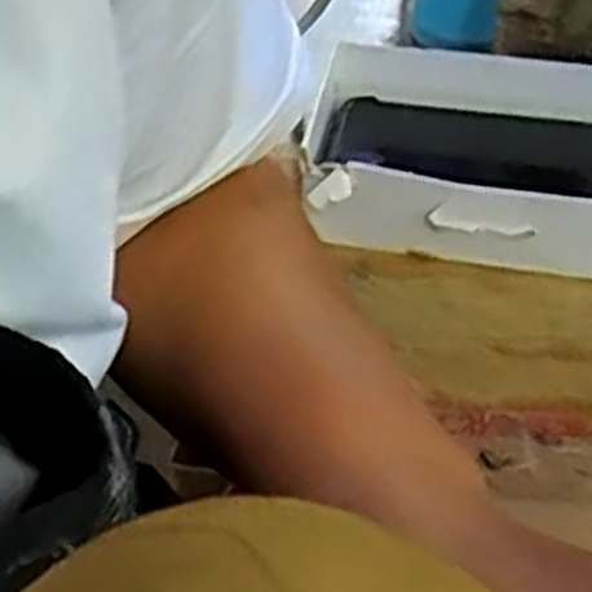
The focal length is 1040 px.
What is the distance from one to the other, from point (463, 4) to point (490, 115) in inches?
3.16

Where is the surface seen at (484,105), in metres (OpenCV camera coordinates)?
(0.092, -0.092, 0.516)

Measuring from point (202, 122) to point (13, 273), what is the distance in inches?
4.58

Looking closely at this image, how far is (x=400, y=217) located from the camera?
1.528 ft

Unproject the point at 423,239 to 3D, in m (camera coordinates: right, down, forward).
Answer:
(0.058, -0.025, 0.472)

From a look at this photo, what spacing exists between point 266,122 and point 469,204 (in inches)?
5.17

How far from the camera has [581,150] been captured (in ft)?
1.734

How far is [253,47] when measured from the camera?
332mm

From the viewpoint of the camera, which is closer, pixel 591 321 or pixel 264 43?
pixel 264 43

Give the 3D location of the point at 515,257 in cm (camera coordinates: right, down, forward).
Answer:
(9.8, -1.7, 46.7)

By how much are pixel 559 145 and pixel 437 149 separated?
6.1 cm

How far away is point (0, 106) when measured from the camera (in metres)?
0.204

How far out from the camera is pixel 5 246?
0.219 meters

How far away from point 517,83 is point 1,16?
34.4 centimetres

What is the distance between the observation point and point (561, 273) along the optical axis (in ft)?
1.543

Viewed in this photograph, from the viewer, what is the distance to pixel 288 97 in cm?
35.1

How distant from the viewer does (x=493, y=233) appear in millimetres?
459

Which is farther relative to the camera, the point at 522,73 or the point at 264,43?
the point at 522,73

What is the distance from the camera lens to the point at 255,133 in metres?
0.349

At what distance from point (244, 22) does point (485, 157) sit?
0.243 m
